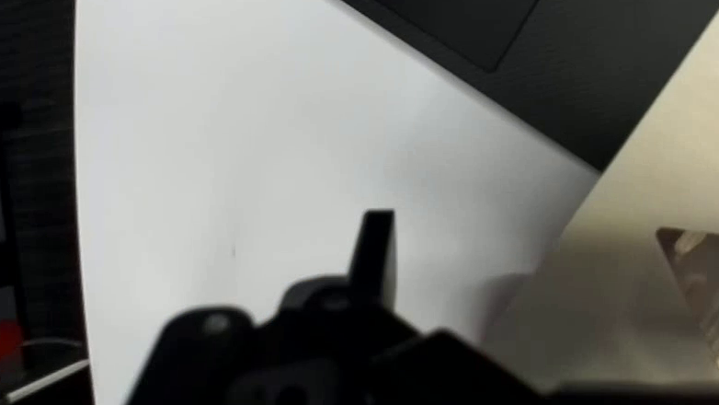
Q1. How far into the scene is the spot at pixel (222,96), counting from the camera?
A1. The camera is 33.8 centimeters from the spot at pixel (222,96).

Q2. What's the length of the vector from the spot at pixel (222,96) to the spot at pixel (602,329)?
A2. Best guess: 23.2 centimeters.

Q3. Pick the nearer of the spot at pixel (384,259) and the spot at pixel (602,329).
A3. The spot at pixel (384,259), it seems.

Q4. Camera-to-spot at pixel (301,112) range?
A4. Maybe 32.1 centimeters.

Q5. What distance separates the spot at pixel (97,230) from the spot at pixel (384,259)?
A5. I get 28.6 centimeters.

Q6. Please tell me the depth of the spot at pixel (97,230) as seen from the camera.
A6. 38.2 centimeters.

